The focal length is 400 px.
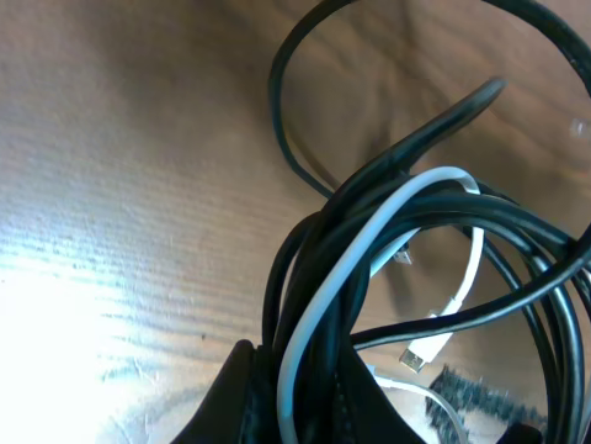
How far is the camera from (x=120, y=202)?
0.615 feet

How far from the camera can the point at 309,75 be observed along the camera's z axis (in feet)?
0.693

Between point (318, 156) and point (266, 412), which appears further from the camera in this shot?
point (318, 156)

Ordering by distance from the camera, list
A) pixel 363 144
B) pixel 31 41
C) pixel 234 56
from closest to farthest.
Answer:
pixel 31 41 → pixel 234 56 → pixel 363 144

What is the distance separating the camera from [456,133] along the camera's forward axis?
26.2 centimetres

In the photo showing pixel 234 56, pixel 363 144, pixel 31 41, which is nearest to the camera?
pixel 31 41

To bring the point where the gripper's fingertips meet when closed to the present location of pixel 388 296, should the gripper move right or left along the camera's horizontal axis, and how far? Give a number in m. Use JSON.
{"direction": "right", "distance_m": 0.064}

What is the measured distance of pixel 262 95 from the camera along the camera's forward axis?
203 mm

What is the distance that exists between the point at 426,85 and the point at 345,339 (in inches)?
8.09

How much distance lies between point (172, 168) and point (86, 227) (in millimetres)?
48

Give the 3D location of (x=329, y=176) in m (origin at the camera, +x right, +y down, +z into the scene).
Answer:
(0.019, -0.026, 0.230)

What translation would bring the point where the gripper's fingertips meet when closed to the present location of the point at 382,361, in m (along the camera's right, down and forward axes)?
(0.063, 0.066, 0.189)

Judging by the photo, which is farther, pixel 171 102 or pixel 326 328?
pixel 171 102

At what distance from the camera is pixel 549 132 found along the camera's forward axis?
11.78 inches

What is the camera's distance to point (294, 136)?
0.216 m

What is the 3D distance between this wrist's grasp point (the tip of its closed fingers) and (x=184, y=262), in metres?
0.126

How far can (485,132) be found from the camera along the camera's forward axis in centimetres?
27.3

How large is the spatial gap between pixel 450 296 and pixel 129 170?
9.19 inches

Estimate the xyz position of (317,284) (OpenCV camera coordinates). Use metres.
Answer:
(0.004, 0.013, 0.083)

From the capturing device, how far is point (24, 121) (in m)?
0.165

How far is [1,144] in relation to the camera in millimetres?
163

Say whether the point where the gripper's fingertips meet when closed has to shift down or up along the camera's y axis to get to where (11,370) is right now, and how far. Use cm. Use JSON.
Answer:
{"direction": "down", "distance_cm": 3.6}

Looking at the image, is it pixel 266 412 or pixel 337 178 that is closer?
pixel 266 412

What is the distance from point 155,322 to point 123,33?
139 mm

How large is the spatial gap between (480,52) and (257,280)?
0.660 ft

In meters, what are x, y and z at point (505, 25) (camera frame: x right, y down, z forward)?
(0.136, -0.128, 0.258)
